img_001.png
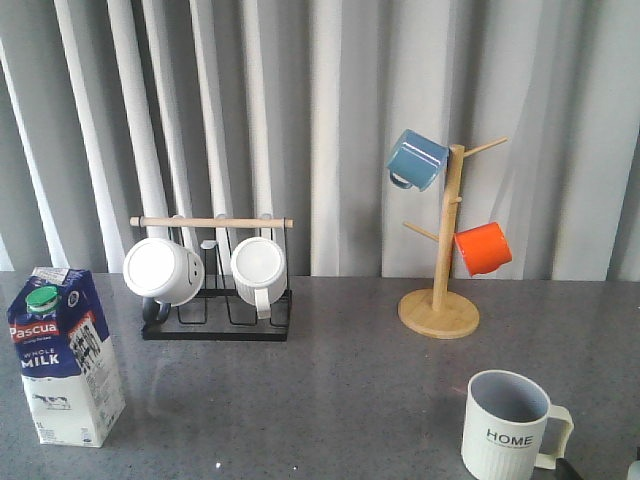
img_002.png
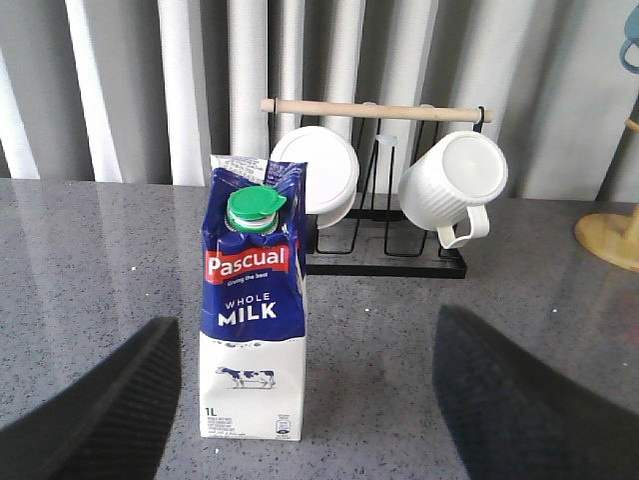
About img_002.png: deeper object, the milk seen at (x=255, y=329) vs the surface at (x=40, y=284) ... the surface at (x=40, y=284)
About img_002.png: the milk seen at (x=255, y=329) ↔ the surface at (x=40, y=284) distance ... 12 inches
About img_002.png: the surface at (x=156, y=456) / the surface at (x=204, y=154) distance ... 24 inches
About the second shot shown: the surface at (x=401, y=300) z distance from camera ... 20 inches
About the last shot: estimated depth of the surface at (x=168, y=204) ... 26 inches
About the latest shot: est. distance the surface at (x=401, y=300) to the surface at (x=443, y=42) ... 14 inches
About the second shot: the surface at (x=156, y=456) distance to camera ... 4 inches
